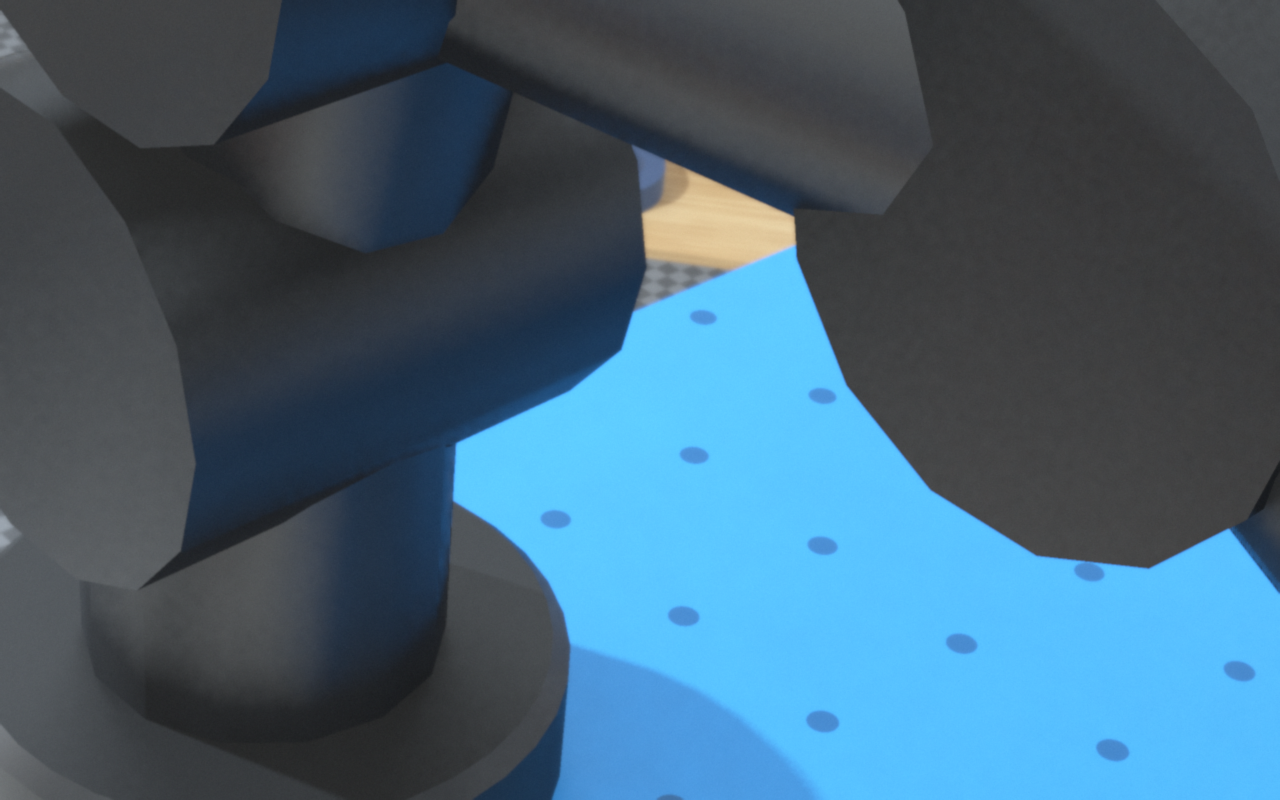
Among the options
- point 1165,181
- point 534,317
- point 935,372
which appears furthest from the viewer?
point 534,317

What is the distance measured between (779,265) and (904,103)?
0.38m

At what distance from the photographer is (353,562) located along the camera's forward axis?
535 mm

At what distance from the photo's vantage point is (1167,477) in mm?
404

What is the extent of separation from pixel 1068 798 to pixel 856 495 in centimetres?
11.6

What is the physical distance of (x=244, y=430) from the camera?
1.561 ft

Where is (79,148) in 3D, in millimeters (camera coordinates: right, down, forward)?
(-94, -42, 465)

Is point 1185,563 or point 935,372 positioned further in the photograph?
point 1185,563

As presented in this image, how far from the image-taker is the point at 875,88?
415mm

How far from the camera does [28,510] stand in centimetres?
52.4

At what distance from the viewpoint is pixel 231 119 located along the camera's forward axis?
42.5 centimetres

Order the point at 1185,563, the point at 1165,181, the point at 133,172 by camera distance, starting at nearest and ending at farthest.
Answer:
the point at 1165,181
the point at 133,172
the point at 1185,563

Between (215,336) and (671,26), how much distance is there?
100 millimetres

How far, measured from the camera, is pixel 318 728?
0.55m

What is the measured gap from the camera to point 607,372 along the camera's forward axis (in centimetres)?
73.8

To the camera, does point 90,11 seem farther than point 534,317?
No

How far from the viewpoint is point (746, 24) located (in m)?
0.42

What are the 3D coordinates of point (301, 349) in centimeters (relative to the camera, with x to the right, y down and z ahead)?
(-5.9, -0.9, 48.0)

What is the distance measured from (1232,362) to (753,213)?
1.92m

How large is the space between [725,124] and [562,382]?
128 mm

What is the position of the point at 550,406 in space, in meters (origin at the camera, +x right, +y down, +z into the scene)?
(-0.023, 0.002, 0.723)

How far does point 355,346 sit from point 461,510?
0.454 ft

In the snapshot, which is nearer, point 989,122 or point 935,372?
point 989,122
